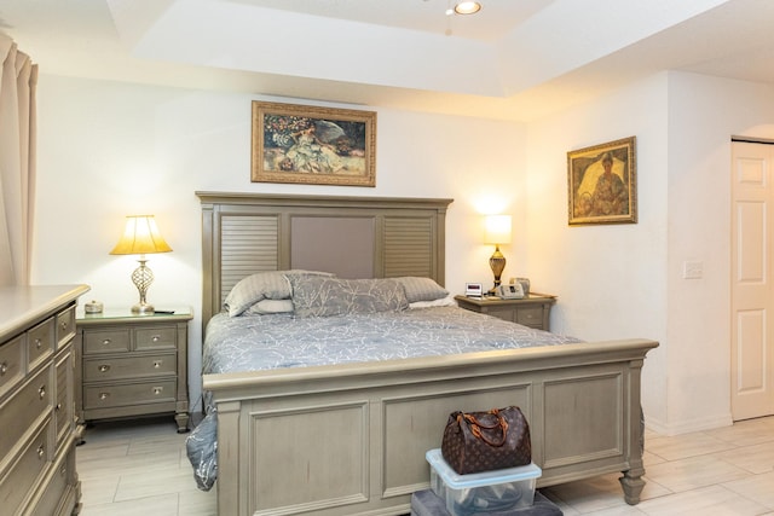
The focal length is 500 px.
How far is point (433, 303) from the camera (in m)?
3.809
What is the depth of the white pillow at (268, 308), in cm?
333.0
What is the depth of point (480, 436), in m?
1.855
